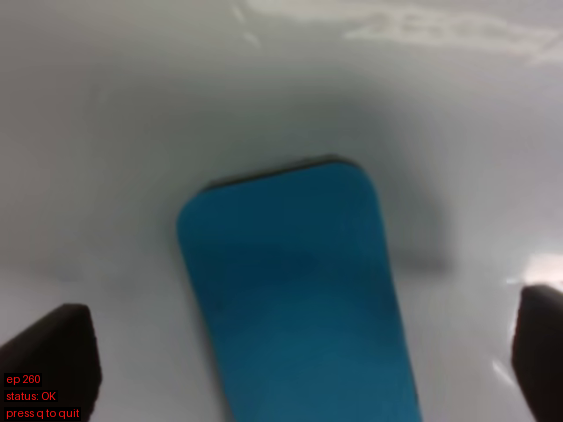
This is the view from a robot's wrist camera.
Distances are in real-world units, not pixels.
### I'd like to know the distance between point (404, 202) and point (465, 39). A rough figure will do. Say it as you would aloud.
four centimetres

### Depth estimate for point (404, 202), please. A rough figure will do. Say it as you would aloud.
twelve centimetres

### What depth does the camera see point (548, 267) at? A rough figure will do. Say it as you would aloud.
twelve centimetres

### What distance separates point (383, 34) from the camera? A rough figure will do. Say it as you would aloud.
eleven centimetres

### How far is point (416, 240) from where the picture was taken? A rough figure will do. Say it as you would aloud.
twelve centimetres

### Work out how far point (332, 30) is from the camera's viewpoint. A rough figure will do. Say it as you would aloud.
eleven centimetres

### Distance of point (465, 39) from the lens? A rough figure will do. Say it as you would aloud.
eleven centimetres

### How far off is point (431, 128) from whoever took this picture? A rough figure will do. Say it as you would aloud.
eleven centimetres

